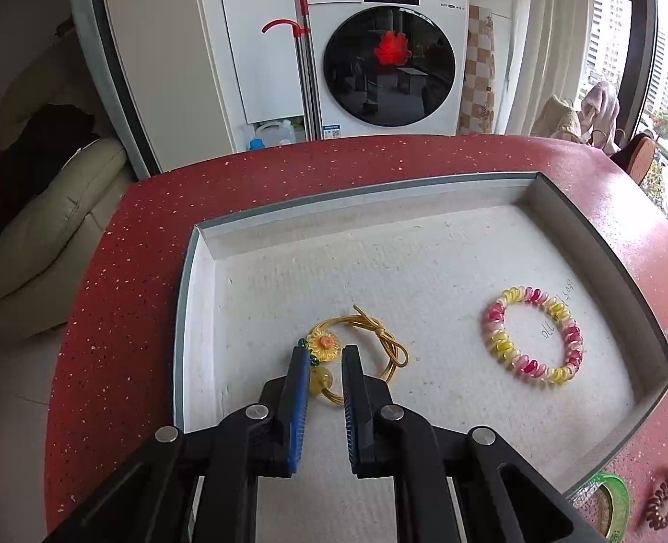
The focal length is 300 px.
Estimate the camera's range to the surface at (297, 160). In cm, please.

about 29.7 cm

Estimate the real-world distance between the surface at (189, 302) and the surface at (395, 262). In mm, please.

about 132 mm

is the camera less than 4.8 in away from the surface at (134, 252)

nope

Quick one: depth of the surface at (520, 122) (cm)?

about 90.4 cm

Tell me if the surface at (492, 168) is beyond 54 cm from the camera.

nope

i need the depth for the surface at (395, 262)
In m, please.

about 0.194 m

